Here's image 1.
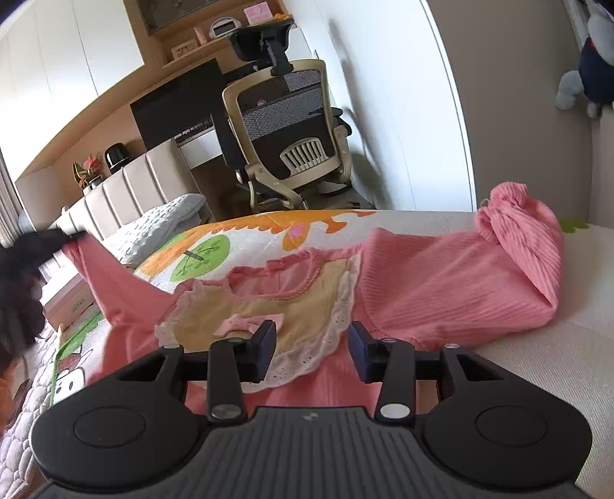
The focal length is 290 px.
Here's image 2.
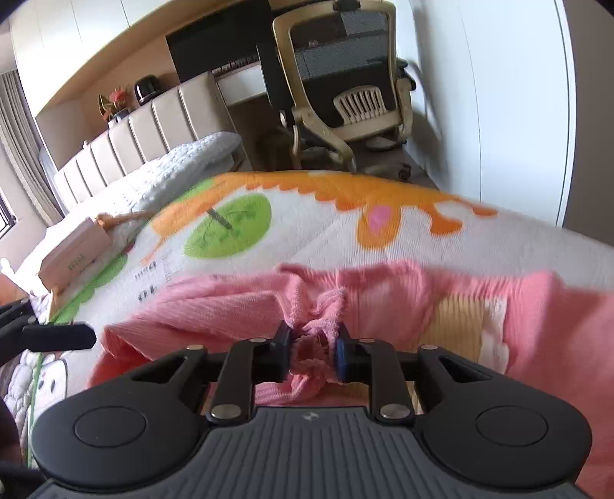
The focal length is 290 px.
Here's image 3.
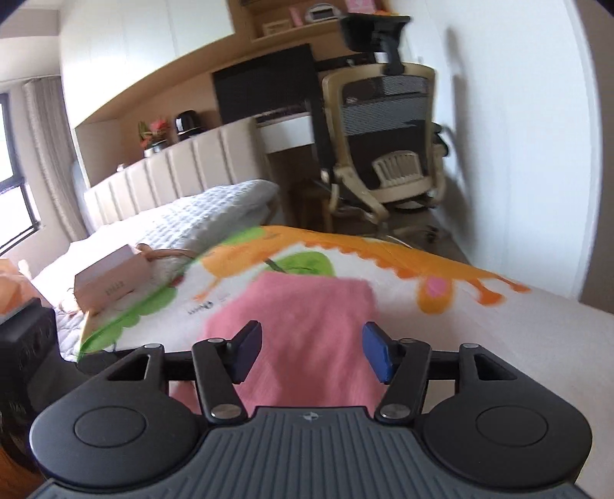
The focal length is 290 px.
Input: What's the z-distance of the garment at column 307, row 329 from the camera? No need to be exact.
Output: Approx. 0.23 metres.
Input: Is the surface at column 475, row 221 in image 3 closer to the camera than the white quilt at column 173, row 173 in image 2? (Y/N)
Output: N.
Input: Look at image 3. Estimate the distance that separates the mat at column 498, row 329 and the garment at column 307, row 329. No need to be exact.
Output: Approx. 0.18 metres.
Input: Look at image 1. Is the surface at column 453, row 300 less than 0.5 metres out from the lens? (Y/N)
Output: Y.
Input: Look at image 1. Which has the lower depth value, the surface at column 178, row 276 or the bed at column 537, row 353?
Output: The bed at column 537, row 353.
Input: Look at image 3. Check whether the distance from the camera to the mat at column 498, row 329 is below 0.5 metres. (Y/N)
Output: Y.
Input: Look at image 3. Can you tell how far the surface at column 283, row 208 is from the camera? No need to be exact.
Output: Approx. 1.58 metres.
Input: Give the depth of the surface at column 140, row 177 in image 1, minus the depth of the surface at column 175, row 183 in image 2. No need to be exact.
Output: 0.58 metres.
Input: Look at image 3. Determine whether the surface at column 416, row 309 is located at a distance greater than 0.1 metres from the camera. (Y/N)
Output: Y.
